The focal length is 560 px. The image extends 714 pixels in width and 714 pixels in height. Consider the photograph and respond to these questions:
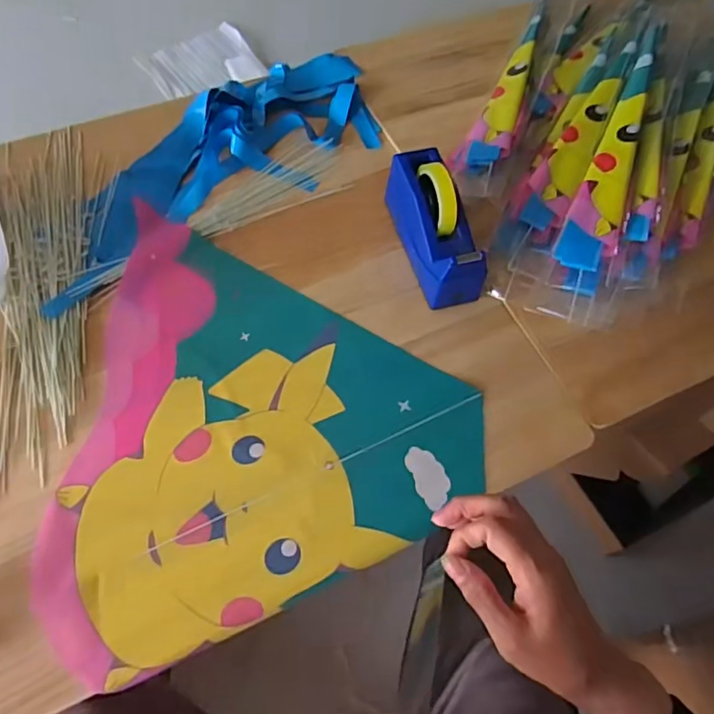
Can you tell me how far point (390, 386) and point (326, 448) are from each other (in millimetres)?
114

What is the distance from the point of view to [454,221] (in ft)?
2.294

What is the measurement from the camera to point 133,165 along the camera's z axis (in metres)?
0.831

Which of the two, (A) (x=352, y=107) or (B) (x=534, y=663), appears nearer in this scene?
(B) (x=534, y=663)

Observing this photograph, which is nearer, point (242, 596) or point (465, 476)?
point (242, 596)

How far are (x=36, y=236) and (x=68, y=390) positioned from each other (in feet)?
0.816

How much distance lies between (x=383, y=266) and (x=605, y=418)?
345mm

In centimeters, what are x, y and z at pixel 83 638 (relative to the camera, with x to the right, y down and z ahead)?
(-26.3, 26.7, 55.7)

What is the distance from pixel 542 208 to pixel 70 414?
0.681m

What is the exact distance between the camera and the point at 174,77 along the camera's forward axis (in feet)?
5.821

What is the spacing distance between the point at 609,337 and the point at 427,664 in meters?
0.442

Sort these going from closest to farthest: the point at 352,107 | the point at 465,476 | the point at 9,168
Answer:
the point at 465,476 < the point at 9,168 < the point at 352,107

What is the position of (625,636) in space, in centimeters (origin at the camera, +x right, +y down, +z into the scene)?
(50.1, 51.6, 111.6)

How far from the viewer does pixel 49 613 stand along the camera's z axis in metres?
0.565

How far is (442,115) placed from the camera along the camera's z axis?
0.926 metres

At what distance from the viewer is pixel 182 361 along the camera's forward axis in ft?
2.287

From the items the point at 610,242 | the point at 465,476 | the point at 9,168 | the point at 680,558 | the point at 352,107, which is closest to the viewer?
the point at 465,476

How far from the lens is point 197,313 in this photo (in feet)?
2.419

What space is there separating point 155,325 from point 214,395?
0.415ft

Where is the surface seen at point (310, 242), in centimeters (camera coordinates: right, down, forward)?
(-6.8, -16.9, 80.3)

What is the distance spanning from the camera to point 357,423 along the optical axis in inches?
26.94

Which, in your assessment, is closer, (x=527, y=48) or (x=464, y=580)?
(x=464, y=580)

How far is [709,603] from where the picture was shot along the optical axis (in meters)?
1.455
